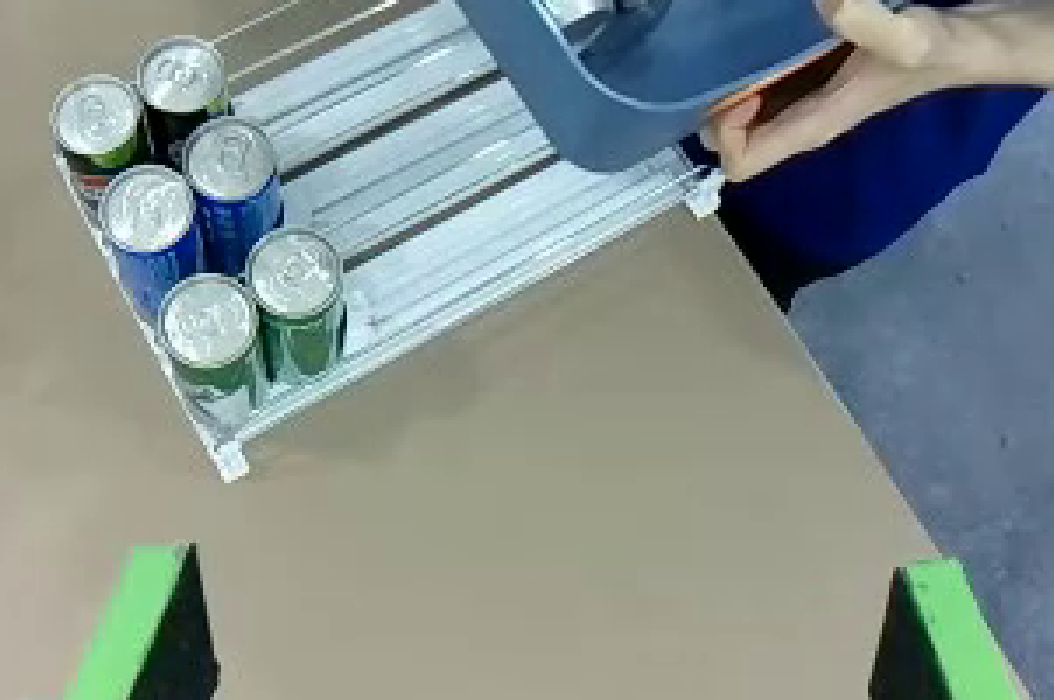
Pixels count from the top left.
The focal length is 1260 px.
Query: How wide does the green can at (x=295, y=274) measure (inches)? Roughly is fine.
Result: About 2 inches.
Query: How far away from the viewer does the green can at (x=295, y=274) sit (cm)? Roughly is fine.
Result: About 66 centimetres.
